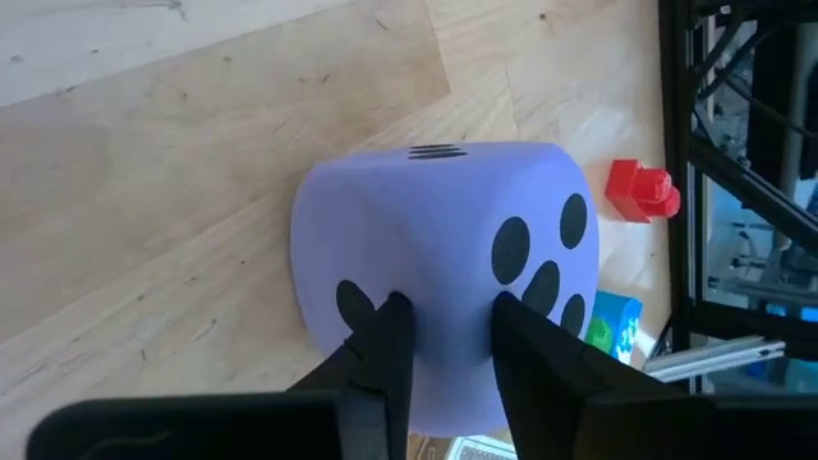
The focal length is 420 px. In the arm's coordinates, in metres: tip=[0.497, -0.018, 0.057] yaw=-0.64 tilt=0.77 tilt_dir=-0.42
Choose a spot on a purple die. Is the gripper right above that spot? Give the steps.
Purple die: at (450, 222)
Going straight down, the gripper lands at: (337, 266)
Gap right in the picture ≈ -0.009 m, after correcting for the viewing angle (in raw pixels, the point is right of the landing spot)
Gap up in the picture ≈ 0.024 m
Picture right, in the arm's axes = (cos(yaw), sin(yaw)) = (cos(-0.64), sin(-0.64)) = (0.802, -0.597)
Picture up, in the arm's axes = (-sin(yaw), cos(yaw)) = (0.597, 0.802)
Move = gap right · picture right + gap up · picture up = -0.009 · (0.802, -0.597) + 0.024 · (0.597, 0.802) = (0.007, 0.025) m
Goal = tip + move = (0.497, -0.018) + (0.007, 0.025) = (0.504, 0.007) m
Distance to move = √(0.007² + 0.025²) = 0.026 m
Lined up (within 0.02 m)? 0.026 ≥ 0.02, so no
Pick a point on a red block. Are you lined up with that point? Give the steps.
Red block: at (643, 193)
Going straight down, the gripper lands at: (337, 266)
Gap right in the picture ≈ 0.249 m
Gap up in the picture ≈ 0.010 m
Picture right, in the arm's axes = (cos(yaw), sin(yaw)) = (cos(-0.64), sin(-0.64)) = (0.802, -0.597)
Picture up, in the arm's axes = (-sin(yaw), cos(yaw)) = (0.597, 0.802)
Move = gap right · picture right + gap up · picture up = 0.249 · (0.802, -0.597) + 0.010 · (0.597, 0.802) = (0.206, -0.141) m
Goal = tip + move = (0.497, -0.018) + (0.206, -0.141) = (0.703, -0.159) m
Distance to move = √(0.206² + (-0.141)²) = 0.250 m
Lined up (within 0.02 m)? 0.250 ≥ 0.02, so no
